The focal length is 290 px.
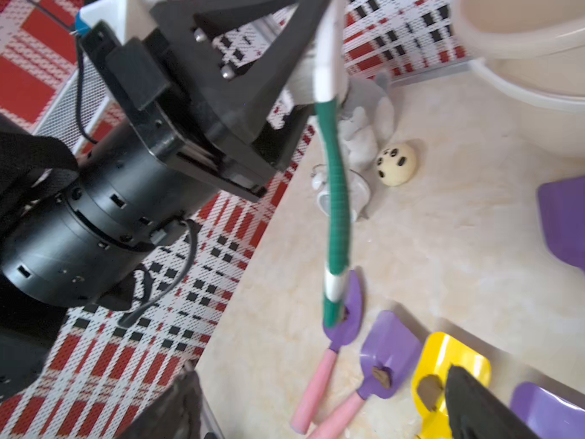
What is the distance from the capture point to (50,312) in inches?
6.74

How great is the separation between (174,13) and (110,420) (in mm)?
775

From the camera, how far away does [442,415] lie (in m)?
0.275

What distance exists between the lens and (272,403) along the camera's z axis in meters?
0.455

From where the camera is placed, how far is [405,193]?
44.5 cm

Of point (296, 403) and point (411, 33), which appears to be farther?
point (411, 33)

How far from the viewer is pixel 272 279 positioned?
60.3cm

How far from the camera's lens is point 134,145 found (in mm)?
147

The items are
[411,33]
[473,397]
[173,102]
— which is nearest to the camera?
[473,397]

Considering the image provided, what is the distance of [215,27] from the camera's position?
0.145 metres

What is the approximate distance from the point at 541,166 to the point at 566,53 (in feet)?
0.548

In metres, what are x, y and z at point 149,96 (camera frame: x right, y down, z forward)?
(-0.055, -0.045, 0.120)

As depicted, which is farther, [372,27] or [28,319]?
[372,27]

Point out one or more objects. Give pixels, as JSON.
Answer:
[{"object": "bucket", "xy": [571, 111]}]

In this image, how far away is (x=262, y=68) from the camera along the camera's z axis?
13.0 centimetres

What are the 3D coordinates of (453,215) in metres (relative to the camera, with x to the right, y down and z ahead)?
(0.220, -0.004, 0.369)

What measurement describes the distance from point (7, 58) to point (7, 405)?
54.5 cm

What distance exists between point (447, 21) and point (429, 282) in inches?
17.00
